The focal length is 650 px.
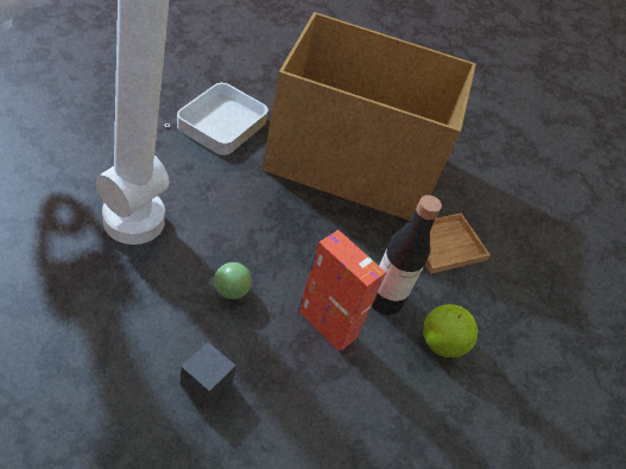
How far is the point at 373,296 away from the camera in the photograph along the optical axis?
35.54 inches

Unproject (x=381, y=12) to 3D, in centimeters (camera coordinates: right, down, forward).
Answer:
(17.2, -55.5, 162.9)

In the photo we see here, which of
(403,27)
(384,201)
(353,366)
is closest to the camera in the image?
(353,366)

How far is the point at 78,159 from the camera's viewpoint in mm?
1128

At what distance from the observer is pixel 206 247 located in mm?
1056

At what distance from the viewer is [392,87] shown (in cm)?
122.1

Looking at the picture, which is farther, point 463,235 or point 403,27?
point 403,27

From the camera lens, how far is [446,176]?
1.28m

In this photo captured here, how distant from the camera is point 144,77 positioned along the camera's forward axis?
795mm

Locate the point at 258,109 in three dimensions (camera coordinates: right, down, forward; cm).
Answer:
(-10.8, -24.7, 128.3)

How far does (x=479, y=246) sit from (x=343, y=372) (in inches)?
14.48

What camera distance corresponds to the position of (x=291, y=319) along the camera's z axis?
3.273 ft

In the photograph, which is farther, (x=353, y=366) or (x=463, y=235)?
(x=463, y=235)

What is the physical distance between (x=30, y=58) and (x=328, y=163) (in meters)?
0.65

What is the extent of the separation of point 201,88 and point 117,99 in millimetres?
489

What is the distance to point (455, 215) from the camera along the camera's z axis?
46.80 inches

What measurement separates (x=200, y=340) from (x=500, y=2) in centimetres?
131.7
